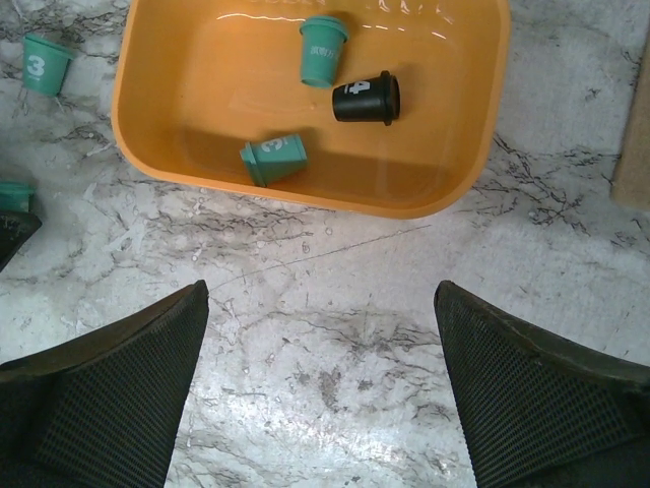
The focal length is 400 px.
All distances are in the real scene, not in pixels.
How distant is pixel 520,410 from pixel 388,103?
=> Best guess: 0.226 meters.
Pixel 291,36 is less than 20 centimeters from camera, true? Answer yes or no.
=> No.
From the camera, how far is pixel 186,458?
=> 0.317 meters from the camera.
